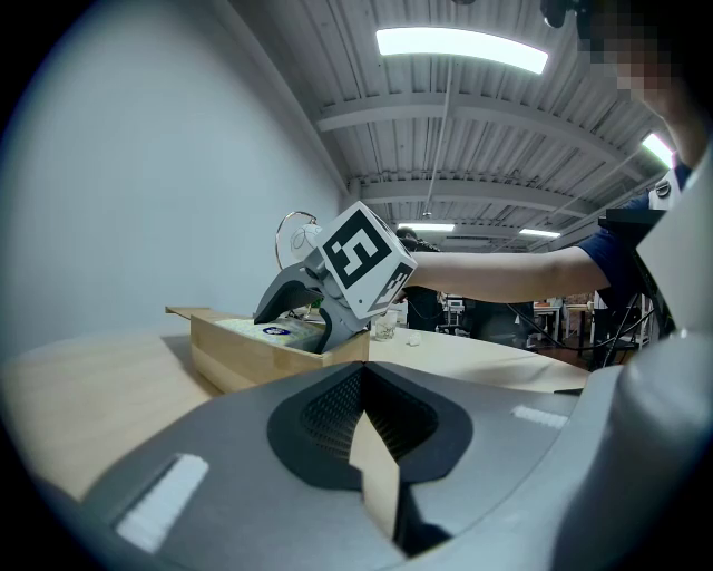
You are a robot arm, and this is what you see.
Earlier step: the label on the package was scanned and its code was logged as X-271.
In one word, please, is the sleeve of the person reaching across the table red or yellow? Blue
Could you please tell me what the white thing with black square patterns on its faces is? It is a cube with black-and-white printed markers, attached to a grey gripper.
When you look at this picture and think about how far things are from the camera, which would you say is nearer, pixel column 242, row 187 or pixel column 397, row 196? pixel column 242, row 187
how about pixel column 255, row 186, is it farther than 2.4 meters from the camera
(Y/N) N
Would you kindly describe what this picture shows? It is a fisheye view from a gripper at a light-coloured table in a large indoor workspace, where a person's arm reaches out with another grey gripper over an open container.
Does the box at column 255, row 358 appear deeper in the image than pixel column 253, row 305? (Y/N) N
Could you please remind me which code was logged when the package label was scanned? The code logged from the package label was X-271.
